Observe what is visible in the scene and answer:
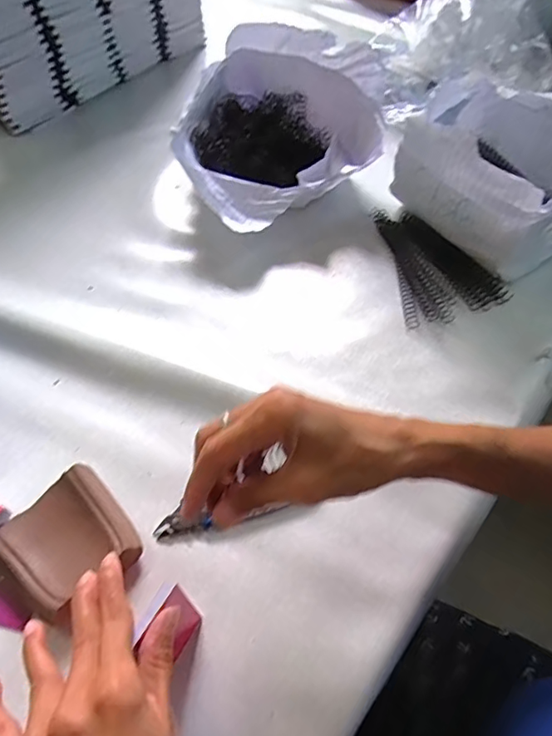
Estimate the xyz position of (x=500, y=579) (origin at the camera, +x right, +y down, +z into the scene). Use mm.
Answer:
(512, 481, 1169)

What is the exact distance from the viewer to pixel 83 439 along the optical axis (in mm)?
447

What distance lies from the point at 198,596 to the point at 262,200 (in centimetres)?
41.0

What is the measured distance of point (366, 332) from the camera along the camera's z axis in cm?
51.4

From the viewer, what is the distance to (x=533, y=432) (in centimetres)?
31.5

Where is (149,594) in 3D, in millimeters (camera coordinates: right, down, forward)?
(-91, 162, 368)

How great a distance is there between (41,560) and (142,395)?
15.9 cm

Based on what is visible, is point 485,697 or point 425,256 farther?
point 425,256

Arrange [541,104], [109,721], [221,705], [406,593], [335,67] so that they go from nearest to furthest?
[109,721], [221,705], [406,593], [541,104], [335,67]

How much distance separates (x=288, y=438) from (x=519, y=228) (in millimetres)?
345

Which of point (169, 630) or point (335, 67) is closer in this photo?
point (169, 630)

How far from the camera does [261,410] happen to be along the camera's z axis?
27.7cm

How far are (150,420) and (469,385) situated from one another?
29.1 centimetres

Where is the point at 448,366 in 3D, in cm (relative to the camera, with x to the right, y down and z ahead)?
(16.2, -0.1, 48.3)

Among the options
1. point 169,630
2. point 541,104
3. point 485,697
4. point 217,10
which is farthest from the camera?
point 217,10

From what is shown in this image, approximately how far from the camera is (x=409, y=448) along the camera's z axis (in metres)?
0.276

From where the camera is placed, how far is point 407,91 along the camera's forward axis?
718 millimetres

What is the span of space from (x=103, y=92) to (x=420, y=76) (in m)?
0.505

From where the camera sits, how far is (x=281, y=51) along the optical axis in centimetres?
62.6

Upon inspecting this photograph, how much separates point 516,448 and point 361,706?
0.630 feet

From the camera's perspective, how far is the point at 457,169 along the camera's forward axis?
1.573 ft

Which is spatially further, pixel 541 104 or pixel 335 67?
pixel 335 67

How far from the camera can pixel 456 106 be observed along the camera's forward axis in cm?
57.2
